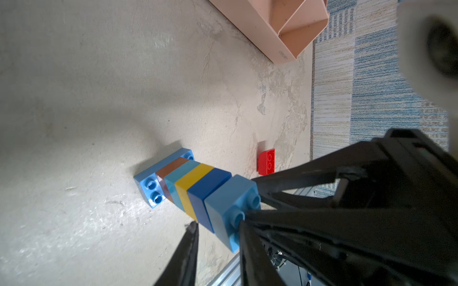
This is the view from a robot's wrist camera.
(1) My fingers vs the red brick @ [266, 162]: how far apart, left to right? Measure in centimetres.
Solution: Looks like 8.7 cm to the right.
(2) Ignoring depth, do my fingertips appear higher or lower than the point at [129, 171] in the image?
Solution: The fingertips are lower in the image.
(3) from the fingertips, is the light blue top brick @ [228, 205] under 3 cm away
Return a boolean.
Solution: true
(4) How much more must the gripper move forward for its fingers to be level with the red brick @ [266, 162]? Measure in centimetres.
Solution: Still 19.5 cm.
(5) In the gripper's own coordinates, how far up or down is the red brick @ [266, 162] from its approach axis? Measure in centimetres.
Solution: The gripper should go 9.0 cm down.
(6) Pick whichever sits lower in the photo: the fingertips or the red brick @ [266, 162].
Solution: In the photo, the fingertips appear lower than the red brick @ [266, 162].
